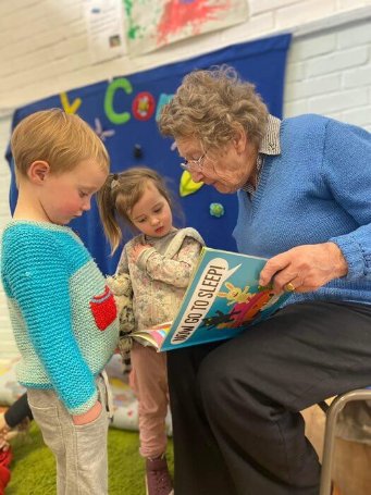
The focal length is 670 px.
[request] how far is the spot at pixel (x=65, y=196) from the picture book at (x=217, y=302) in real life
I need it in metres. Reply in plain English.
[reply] As the crow flies, the picture book at (x=217, y=302) to the spot at pixel (x=65, y=196) is 0.341 m.
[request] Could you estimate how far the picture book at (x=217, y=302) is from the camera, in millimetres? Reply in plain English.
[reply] Seen from the camera, the picture book at (x=217, y=302) lies at a depth of 1218 mm.
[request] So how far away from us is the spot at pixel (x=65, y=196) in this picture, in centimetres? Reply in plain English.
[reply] Along the camera's viewing axis, the spot at pixel (x=65, y=196) is 124.5 cm out.
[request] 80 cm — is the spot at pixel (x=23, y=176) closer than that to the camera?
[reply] Nope.
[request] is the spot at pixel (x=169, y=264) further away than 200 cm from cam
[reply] Nope.
